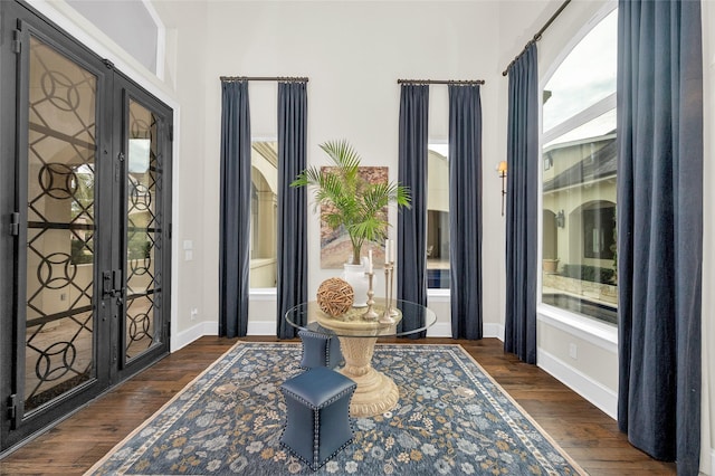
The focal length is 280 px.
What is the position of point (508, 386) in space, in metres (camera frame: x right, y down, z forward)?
(1.37, 1.34, 2.55)

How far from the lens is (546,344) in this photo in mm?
2867

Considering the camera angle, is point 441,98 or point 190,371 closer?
point 190,371

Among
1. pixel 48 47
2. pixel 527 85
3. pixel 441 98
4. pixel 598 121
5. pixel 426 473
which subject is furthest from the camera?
pixel 441 98

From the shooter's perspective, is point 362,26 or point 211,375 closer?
point 211,375

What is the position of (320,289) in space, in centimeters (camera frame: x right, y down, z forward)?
(-30, 41, 224)

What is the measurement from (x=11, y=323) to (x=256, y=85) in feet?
11.2

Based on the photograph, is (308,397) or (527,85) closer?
(308,397)

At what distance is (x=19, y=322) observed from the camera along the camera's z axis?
5.82ft

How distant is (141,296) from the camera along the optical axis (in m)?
2.85

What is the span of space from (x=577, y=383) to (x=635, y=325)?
972 mm

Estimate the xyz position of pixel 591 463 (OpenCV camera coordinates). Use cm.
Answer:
(140, 134, 168)

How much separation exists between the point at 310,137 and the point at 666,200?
137 inches

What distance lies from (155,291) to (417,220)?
3.16 metres

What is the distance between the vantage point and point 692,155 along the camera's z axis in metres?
1.51

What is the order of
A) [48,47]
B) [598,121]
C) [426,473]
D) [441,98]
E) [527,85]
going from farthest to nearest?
[441,98] > [527,85] > [598,121] > [48,47] > [426,473]

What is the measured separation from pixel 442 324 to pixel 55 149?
13.7 feet

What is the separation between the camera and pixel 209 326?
378 centimetres

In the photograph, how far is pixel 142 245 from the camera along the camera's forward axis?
2.85 meters

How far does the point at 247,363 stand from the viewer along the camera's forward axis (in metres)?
2.90

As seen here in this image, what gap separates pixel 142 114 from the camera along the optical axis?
2830 mm

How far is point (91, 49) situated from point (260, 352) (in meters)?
3.14

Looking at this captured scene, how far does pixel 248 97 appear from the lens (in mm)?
3801
